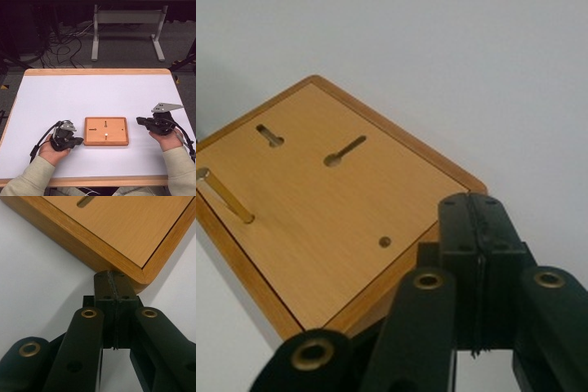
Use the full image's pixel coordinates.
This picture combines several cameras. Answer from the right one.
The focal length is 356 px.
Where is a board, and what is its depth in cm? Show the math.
Location: (312, 203)
Endpoints: (232, 269), (419, 140)
Span in the image = sqrt((419 - 232)**2 + (269 - 140)**2) = 227 px
Real span ~ 12.0 cm
Distance = focal length * real span / span in the image = 356 * 12.0 / 227 = 18.8 cm
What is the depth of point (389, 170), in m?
0.20
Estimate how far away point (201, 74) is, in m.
0.32
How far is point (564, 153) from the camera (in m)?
0.23
